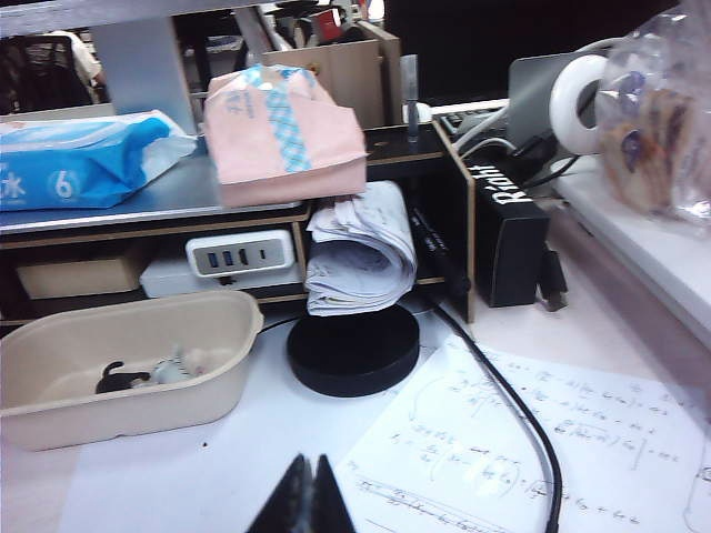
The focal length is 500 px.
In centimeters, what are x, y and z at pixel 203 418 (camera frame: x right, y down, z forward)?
(-10.4, 10.1, 33.4)

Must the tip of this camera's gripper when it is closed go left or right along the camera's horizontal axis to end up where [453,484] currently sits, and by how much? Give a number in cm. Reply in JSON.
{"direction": "right", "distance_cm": 6.0}

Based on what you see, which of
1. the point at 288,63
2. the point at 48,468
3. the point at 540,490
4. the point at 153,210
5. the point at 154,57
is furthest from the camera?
the point at 288,63

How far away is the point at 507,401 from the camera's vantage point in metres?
0.333

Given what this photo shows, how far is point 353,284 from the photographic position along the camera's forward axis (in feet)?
1.179

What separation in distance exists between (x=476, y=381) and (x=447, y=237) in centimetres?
13.2

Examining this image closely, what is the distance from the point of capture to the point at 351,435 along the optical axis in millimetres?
318

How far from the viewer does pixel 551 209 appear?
23.73 inches

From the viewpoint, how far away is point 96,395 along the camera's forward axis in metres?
0.304

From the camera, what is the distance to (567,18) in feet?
2.244

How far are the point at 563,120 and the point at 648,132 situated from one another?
9.3 centimetres

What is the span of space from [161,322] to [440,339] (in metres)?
0.219

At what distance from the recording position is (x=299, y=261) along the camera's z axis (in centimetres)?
38.7

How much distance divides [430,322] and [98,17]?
13.43 inches

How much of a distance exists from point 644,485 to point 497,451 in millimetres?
77

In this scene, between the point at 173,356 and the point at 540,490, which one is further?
the point at 173,356

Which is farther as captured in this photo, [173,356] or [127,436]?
[173,356]

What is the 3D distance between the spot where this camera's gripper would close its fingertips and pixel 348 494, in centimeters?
20.6

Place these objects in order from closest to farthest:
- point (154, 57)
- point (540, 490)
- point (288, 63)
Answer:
point (540, 490), point (154, 57), point (288, 63)

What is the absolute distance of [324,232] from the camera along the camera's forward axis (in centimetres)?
34.6

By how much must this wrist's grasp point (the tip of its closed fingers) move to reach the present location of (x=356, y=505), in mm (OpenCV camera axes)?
(6, 93, 178)

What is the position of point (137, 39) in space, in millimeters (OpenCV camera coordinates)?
(-202, -203, 457)

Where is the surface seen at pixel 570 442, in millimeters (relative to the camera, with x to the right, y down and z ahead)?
(123, 105, 299)

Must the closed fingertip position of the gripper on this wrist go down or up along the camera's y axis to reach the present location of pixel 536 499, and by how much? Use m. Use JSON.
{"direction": "down", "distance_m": 0.086}

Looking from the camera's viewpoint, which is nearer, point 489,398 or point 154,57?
point 489,398

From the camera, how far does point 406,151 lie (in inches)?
18.38
